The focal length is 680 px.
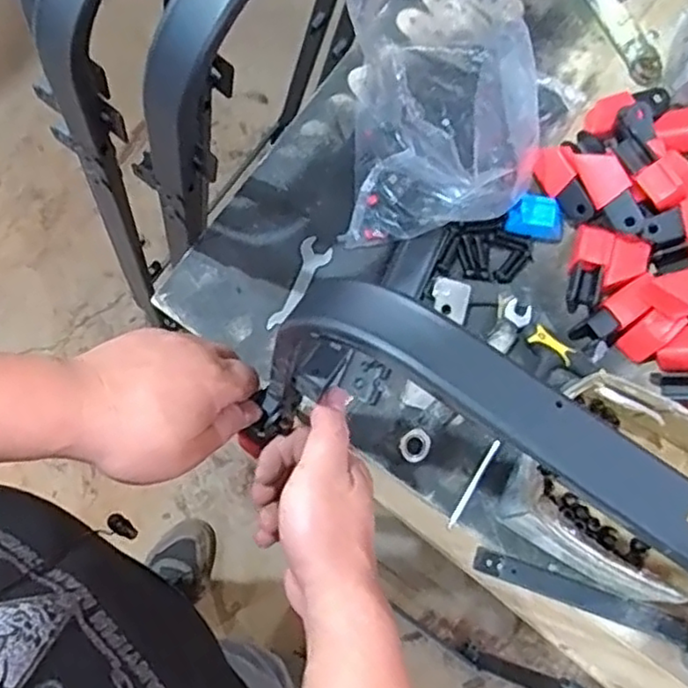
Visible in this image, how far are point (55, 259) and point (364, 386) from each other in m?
1.02

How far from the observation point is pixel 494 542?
59.1 centimetres

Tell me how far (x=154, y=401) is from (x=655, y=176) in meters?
0.48

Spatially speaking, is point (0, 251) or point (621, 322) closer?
point (621, 322)

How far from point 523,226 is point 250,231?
0.845 feet

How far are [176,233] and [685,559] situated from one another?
1.450 ft

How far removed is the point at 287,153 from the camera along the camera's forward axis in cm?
65.1

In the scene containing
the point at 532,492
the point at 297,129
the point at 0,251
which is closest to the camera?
the point at 532,492

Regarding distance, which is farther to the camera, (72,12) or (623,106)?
(623,106)

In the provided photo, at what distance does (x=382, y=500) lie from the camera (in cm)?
119.3

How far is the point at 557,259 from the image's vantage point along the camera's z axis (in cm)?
65.1

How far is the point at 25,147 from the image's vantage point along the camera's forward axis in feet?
4.72

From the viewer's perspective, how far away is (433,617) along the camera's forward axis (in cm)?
131.1

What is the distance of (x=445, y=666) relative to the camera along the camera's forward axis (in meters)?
1.30

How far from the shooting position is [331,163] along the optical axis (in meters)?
0.66

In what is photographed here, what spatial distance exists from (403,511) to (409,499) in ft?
0.09

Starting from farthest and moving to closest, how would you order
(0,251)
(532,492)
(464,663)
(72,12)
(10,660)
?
(0,251), (464,663), (532,492), (72,12), (10,660)

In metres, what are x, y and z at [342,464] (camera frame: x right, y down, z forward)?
(-0.001, 0.073, 0.409)

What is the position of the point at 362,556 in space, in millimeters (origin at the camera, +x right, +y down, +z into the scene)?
(10, 122, 390)

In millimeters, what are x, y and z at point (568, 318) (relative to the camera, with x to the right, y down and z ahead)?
(207, -24, 642)

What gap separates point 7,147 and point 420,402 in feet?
4.06

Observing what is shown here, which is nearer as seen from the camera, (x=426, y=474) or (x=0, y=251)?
(x=426, y=474)

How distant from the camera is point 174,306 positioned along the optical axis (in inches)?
24.04
